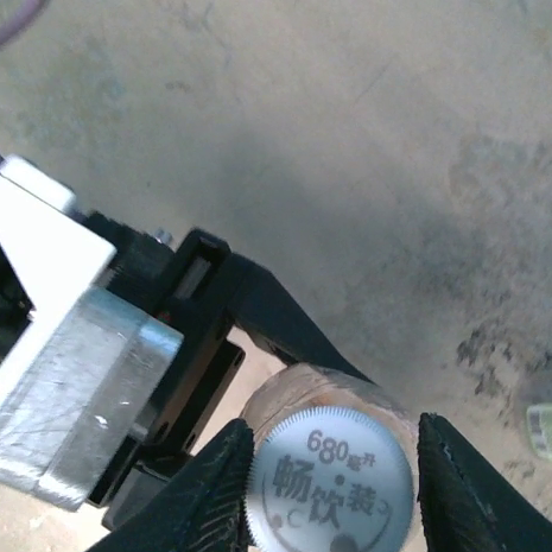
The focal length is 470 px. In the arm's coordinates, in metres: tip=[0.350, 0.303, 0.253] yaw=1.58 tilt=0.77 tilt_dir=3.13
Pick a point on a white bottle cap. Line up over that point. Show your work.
White bottle cap: pixel (330, 487)
Spot straight below the gripper: (336, 440)
Error right in the image ≈ -0.001 m
Error up in the image ≈ -0.008 m
Image right, in the arm's axes = (cos(yaw), sin(yaw)) = (cos(1.58), sin(1.58)) = (-0.009, 1.000)
Image up, in the arm's axes = (-sin(yaw), cos(yaw)) = (-1.000, -0.009)
Move = error right × image right + error up × image up = -0.001 × (-0.009, 1.000) + (-0.008) × (-1.000, -0.009) = (0.008, -0.001) m
Goal = tip + move = (0.350, 0.303) + (0.008, -0.001) = (0.358, 0.302) m
Length of the move = √(0.008² + (-0.001)²) = 0.008 m
Lined up before moving (within 0.02 m)? 0.008 < 0.02, so yes
